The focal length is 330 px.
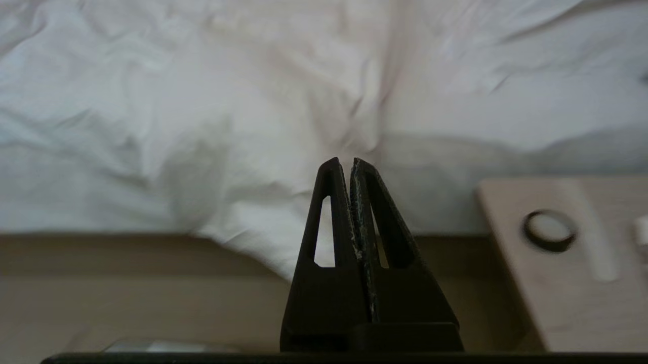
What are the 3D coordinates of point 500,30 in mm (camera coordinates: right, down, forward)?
(296, -259, 550)

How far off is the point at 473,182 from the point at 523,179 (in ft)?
0.251

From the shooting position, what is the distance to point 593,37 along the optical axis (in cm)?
53.9

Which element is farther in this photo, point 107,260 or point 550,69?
point 107,260

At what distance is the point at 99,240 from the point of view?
1040 mm

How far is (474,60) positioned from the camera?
1.863ft

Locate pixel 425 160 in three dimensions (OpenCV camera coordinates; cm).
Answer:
(16.6, -3.9, 54.2)

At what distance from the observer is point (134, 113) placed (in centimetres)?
51.2

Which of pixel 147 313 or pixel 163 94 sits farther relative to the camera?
pixel 147 313

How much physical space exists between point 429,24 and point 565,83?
13.14 inches

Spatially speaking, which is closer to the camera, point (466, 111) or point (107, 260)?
point (466, 111)

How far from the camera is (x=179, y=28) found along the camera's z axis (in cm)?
69.4

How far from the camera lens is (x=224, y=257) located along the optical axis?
97.5 cm

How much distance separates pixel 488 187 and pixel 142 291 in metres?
0.925

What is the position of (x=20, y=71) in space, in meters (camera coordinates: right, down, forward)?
(-0.551, -0.203, 0.589)

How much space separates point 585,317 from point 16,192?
3.128ft

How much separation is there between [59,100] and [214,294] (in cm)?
59.4

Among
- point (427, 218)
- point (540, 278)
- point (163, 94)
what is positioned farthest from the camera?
point (427, 218)

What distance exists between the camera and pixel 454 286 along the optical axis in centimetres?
89.1

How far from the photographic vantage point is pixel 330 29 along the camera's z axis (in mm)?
576

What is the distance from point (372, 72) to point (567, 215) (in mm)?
337

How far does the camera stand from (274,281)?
0.924 m

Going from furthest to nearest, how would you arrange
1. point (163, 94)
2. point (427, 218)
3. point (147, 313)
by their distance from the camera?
point (147, 313), point (427, 218), point (163, 94)
